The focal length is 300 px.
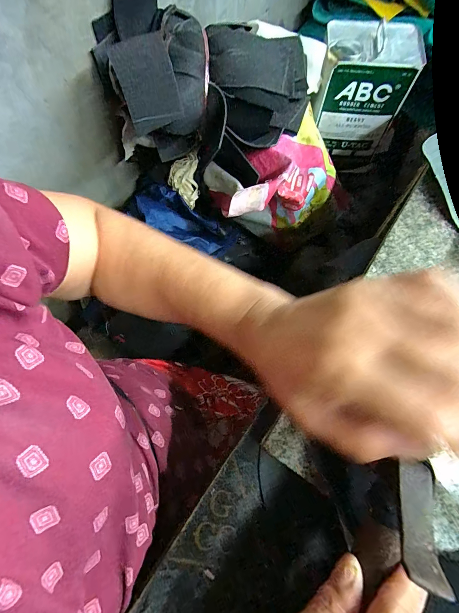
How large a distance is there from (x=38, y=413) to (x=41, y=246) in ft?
0.339

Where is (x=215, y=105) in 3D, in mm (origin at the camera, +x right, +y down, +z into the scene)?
(-20, -289, 437)

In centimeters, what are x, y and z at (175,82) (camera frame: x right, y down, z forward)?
(-7.0, -29.1, 39.3)

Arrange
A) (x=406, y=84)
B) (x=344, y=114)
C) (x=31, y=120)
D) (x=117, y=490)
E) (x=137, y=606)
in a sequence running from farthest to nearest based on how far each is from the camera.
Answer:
(x=344, y=114)
(x=406, y=84)
(x=31, y=120)
(x=137, y=606)
(x=117, y=490)

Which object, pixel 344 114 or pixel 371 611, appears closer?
pixel 371 611

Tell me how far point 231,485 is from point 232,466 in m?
0.014

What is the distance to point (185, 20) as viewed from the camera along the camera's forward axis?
0.427 metres

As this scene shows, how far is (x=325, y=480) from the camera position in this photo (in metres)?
0.236

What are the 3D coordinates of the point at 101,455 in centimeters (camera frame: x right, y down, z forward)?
(-7.7, 8.9, 18.2)

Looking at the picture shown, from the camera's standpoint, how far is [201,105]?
0.428 m

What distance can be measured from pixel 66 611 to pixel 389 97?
2.433ft

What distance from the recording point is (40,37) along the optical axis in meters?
0.370

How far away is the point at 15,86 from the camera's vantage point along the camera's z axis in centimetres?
37.4

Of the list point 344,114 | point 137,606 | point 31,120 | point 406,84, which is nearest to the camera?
point 137,606

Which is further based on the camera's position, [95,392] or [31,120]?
[31,120]

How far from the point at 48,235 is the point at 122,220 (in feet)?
0.274

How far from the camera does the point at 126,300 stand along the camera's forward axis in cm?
27.4

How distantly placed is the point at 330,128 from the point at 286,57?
0.623ft

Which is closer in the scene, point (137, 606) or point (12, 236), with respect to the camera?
point (12, 236)

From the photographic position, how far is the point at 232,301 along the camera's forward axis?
8.27 inches

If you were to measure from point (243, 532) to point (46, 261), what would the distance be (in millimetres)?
252

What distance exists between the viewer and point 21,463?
144 millimetres

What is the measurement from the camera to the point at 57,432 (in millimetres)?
163
